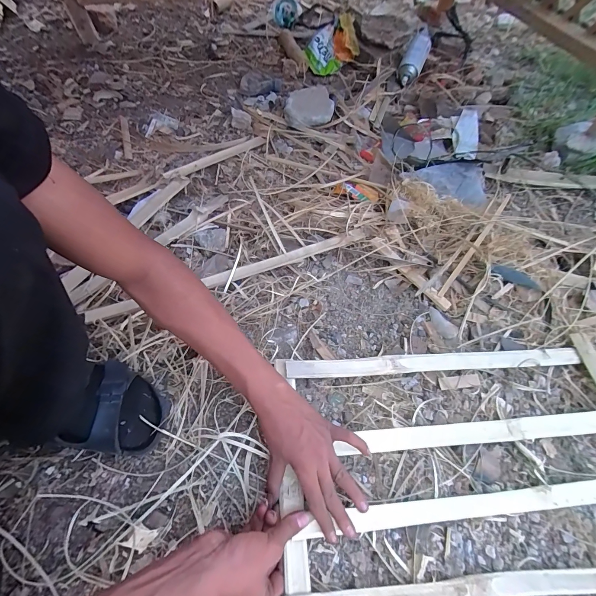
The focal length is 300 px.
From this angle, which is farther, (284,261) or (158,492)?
(284,261)

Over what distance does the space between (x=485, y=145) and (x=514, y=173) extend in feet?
0.393

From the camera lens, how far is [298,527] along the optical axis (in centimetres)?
34.1

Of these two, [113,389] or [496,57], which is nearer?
[113,389]

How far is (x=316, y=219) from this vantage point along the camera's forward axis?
56.5 centimetres

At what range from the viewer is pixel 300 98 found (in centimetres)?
72.7

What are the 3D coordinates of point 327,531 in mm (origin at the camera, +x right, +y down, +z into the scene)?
(34, 266, 340)

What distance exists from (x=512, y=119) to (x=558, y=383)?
2.386ft

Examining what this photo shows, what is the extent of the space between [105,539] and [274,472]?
0.710 feet

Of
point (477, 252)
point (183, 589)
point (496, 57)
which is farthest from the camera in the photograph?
point (496, 57)

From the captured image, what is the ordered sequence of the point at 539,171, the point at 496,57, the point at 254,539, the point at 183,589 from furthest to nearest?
the point at 496,57 → the point at 539,171 → the point at 254,539 → the point at 183,589

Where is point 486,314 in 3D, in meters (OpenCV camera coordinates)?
(0.327, 0.029, 0.520)

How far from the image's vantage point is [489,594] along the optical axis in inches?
13.02

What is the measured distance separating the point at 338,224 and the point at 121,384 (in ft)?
1.458

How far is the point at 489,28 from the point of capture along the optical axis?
1.251 metres

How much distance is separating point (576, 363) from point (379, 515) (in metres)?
0.396

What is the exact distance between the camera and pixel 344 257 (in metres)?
0.584

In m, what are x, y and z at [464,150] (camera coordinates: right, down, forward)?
(0.411, -0.364, 0.739)

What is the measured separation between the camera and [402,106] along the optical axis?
832mm

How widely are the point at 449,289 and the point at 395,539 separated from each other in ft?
1.276

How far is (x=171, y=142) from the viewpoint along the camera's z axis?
712 mm

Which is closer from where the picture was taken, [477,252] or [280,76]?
[477,252]

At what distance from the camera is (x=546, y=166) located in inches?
27.90
